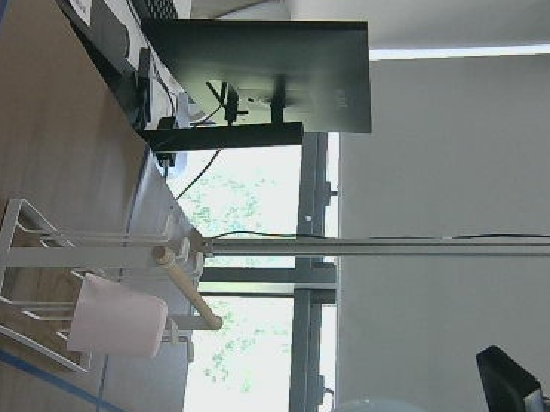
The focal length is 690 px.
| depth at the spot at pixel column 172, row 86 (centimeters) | 154.1 |
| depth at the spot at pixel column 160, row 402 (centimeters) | 113.9 |
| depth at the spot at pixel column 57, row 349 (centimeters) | 77.9 |
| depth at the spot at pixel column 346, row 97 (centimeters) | 118.5 |
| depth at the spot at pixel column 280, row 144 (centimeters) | 119.3 |
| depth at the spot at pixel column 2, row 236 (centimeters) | 66.2 |
